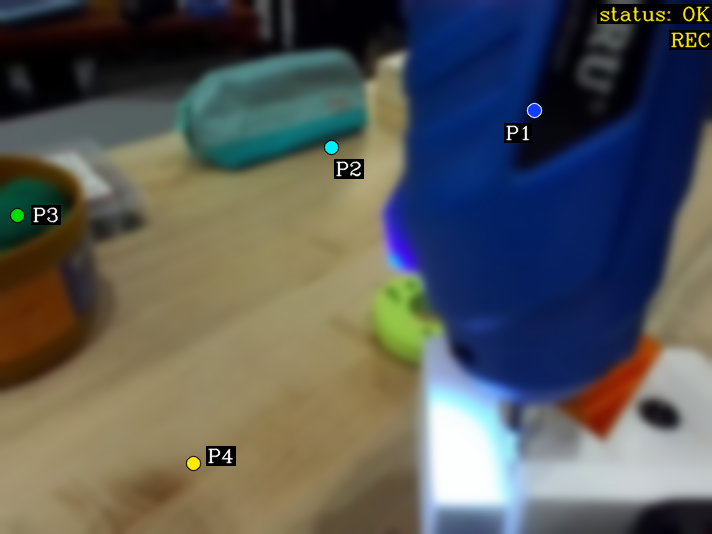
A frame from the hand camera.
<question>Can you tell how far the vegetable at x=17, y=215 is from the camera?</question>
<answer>approximately 36.6 cm</answer>
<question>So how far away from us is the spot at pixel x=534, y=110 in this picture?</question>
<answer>approximately 6.9 cm</answer>
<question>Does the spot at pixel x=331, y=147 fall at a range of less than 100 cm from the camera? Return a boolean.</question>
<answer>true</answer>
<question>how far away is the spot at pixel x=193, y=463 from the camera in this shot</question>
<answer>approximately 31.1 cm</answer>
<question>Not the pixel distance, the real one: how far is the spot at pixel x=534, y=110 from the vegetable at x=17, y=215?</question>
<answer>approximately 38.3 cm</answer>
